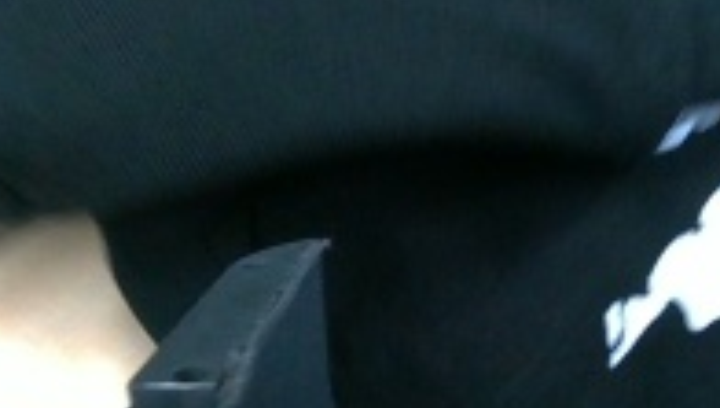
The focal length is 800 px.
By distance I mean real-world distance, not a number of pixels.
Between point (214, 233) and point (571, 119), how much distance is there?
0.055 m

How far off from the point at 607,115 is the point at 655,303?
3.0cm

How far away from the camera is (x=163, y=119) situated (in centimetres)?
11.3

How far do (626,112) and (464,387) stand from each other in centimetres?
5.0

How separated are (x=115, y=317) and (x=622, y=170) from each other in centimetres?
8.1

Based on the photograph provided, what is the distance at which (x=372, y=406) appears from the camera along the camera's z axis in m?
0.106

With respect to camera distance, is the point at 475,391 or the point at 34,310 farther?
the point at 34,310

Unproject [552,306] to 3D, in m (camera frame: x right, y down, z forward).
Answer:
(0.028, 0.015, 0.111)

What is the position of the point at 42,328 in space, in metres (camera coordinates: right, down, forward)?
(-0.048, 0.019, 0.128)

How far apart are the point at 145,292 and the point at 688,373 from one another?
7.7 centimetres

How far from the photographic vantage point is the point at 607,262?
0.375ft

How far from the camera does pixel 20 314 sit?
13.0 cm

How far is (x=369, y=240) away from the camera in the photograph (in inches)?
4.64

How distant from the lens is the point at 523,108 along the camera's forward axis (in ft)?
0.383

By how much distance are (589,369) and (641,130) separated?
0.040 metres

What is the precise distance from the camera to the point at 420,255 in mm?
116

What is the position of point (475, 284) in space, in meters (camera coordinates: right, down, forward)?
(0.017, 0.012, 0.113)

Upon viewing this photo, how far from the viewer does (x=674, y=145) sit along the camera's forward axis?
0.412ft

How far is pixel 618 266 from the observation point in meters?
0.114

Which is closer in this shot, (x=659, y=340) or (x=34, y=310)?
(x=659, y=340)
